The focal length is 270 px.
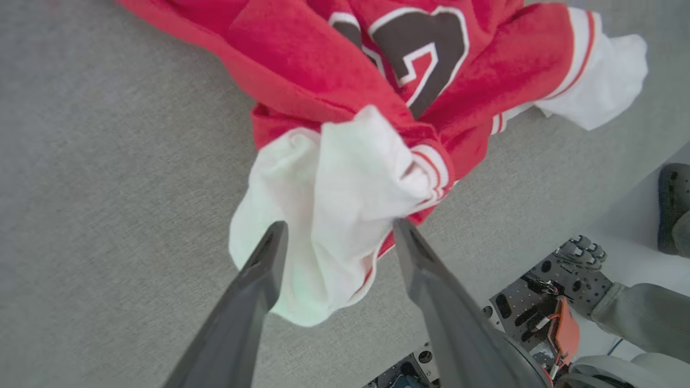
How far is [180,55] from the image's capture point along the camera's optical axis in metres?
0.140

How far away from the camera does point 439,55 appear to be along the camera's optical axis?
0.371ft

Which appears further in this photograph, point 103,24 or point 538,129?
point 538,129

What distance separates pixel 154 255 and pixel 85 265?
43 millimetres

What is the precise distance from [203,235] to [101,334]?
0.321 feet

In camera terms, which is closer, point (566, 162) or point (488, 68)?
point (488, 68)

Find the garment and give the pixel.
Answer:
(302,70)

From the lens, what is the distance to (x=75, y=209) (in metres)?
0.148

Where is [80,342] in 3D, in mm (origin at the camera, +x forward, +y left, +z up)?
(165, 173, -97)

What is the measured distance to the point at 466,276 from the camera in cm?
20.6

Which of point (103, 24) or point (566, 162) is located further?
point (566, 162)

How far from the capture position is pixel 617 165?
0.668ft

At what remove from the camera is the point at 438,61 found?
0.114 meters

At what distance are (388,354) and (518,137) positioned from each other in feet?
0.622

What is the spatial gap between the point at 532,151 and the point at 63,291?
12.62 inches

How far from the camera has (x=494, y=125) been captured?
0.547 ft

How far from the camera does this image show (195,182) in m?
0.154

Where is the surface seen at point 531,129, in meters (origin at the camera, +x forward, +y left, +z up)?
(0.178, -0.127, 0.044)
